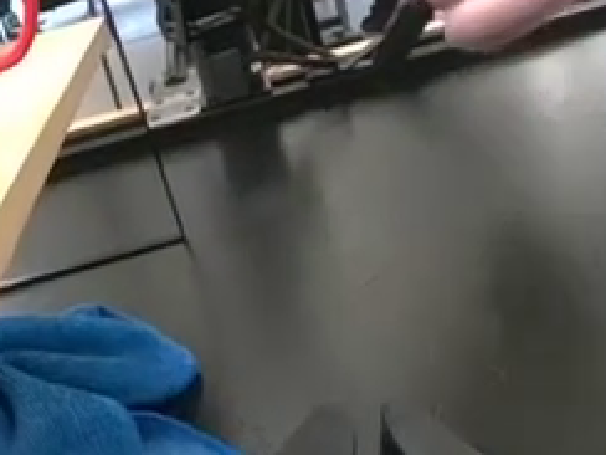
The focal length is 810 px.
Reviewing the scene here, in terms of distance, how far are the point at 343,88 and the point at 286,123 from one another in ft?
0.244

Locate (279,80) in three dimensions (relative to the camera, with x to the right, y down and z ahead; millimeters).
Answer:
(-22, -132, 751)

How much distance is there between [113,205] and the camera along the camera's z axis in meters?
0.621

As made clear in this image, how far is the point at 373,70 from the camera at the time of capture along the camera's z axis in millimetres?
731

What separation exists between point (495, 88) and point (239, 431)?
1.289 ft

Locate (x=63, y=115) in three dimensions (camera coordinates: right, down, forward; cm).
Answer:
(-9.5, -4.3, 32.1)

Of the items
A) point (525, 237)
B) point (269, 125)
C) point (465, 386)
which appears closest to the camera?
point (465, 386)

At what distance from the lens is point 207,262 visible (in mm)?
494

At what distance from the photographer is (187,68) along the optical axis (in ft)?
2.660

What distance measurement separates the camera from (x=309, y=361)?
14.70 inches

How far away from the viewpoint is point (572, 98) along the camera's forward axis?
57.9cm

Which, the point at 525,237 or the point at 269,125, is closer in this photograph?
the point at 525,237

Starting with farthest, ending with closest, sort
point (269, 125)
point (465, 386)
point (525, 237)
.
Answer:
point (269, 125), point (525, 237), point (465, 386)

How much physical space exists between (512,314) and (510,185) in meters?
0.134

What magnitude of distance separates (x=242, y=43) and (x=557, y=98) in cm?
27.6

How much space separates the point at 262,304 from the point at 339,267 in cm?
4.9

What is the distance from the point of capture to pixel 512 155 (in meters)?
0.520

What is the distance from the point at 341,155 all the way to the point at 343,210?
92mm

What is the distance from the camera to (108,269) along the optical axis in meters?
0.517

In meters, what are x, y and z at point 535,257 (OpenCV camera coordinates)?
(0.117, 0.016, 0.407)

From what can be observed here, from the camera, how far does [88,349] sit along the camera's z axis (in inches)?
14.57

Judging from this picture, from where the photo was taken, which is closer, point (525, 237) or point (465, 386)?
point (465, 386)
